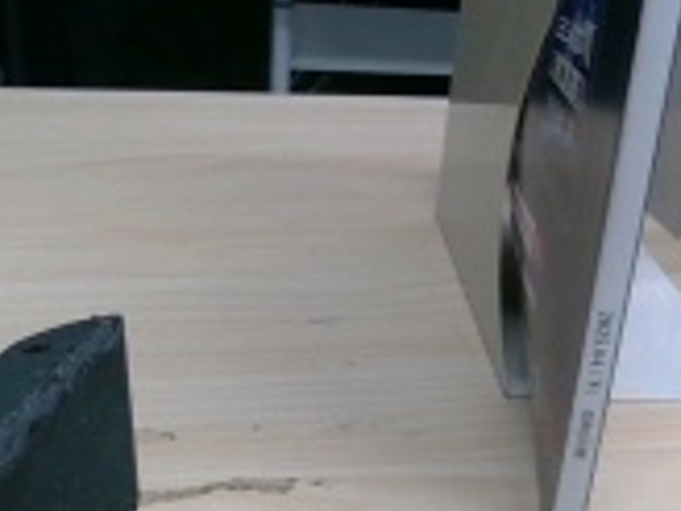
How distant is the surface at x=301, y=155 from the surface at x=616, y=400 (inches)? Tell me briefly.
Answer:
The real-world distance between the surface at x=616, y=400 and the surface at x=301, y=155 is approximately 8.7 in.
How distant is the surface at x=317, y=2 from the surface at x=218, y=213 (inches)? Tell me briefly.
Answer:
The real-world distance between the surface at x=218, y=213 and the surface at x=317, y=2 is approximately 69.9 in.
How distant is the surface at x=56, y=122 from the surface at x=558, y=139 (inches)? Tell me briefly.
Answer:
The real-world distance between the surface at x=558, y=139 and the surface at x=56, y=122 is approximately 12.3 in.
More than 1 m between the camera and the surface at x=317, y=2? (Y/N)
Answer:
Y
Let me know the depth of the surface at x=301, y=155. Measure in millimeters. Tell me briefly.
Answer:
The surface at x=301, y=155 is at a depth of 448 mm.
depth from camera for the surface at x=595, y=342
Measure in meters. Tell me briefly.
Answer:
From the lens, the surface at x=595, y=342 is about 0.188 m away.
